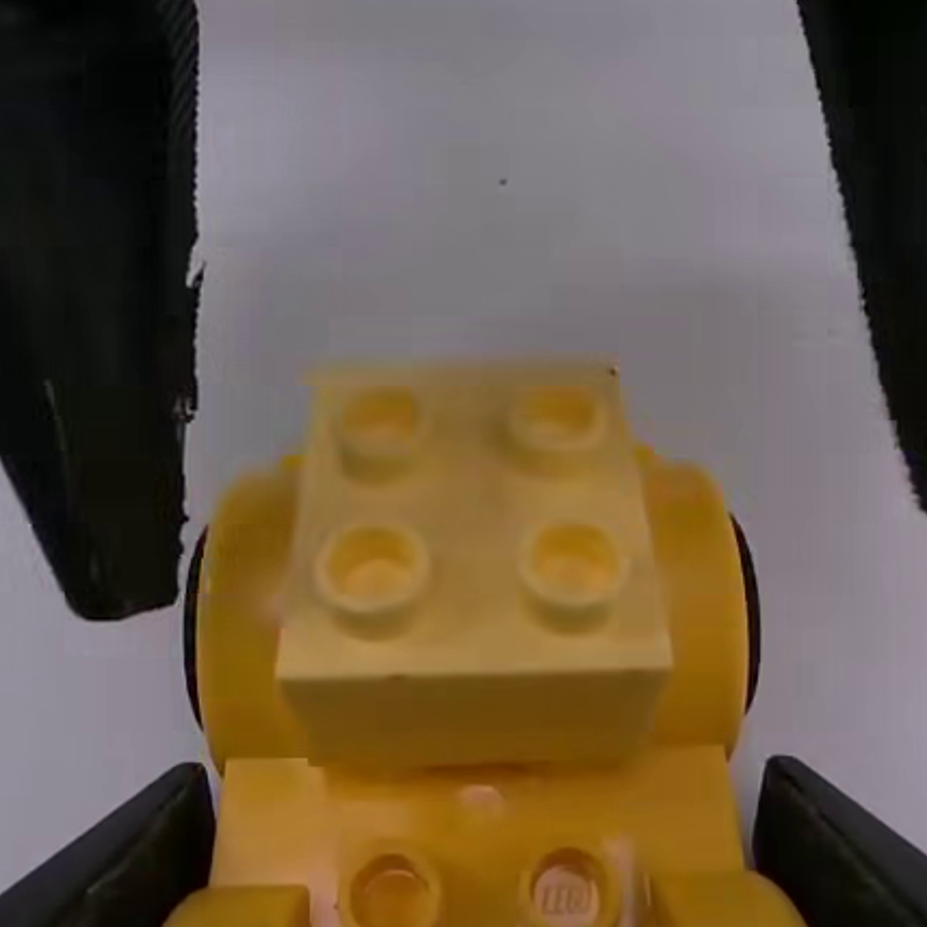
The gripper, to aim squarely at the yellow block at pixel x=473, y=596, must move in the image up.
